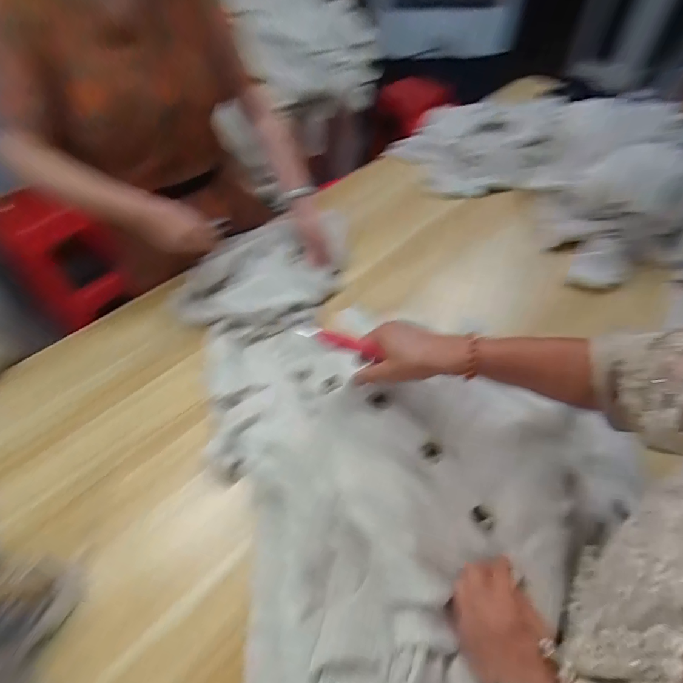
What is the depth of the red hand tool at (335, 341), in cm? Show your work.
Opposite edges: (301, 328), (380, 360)
Real size parallel to the image plane ≈ 10.8 cm
Apparent size = √((380 − 301)² + (360 − 328)²) = 85 px
Focal length ≈ 400 px
Depth = focal length × real size / apparent size = 400 × 10.8 / 85 = 50.8 cm
